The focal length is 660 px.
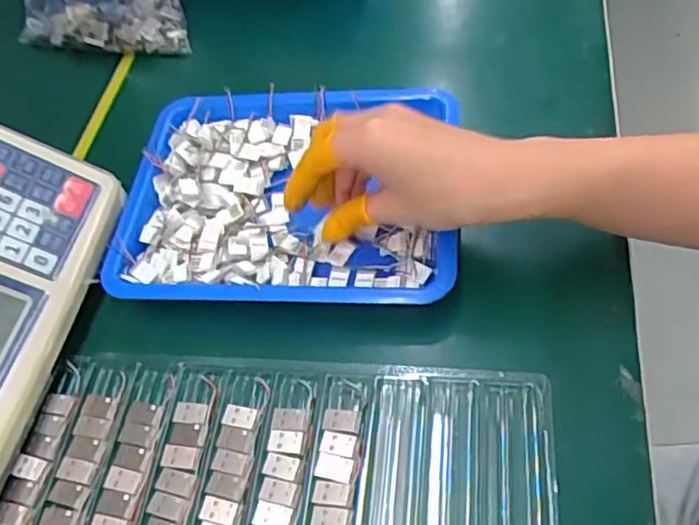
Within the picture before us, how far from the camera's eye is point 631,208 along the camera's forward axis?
0.348 metres

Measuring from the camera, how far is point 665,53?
59.24 inches

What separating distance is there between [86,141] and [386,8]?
30.0 cm

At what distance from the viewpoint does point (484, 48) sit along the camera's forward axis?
0.526 m

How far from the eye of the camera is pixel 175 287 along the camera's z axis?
393 mm

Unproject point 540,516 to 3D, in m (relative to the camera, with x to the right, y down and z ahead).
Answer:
(0.092, 0.122, 0.317)

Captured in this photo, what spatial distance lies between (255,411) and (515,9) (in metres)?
0.388

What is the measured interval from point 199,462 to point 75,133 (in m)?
0.402

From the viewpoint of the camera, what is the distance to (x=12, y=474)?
1.169ft

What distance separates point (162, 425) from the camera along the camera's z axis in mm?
364

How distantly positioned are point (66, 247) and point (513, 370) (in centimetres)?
27.5

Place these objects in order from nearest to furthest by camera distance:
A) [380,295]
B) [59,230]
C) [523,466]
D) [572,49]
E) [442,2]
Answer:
[523,466], [380,295], [59,230], [572,49], [442,2]

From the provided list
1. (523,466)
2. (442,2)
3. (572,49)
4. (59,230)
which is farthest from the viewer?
(442,2)

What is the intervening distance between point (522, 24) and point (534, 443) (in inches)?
13.63

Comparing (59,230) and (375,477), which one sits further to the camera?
(59,230)

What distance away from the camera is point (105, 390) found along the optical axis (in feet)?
1.249

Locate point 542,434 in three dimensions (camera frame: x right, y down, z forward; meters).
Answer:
(0.099, 0.088, 0.337)

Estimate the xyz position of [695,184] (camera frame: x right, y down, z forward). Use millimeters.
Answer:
(181, -41, 344)

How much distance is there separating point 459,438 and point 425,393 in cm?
2.9

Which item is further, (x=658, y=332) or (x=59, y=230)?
(x=658, y=332)

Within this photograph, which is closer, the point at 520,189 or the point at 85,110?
the point at 520,189

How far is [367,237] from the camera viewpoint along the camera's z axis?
1.359ft

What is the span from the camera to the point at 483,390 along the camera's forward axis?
351 mm
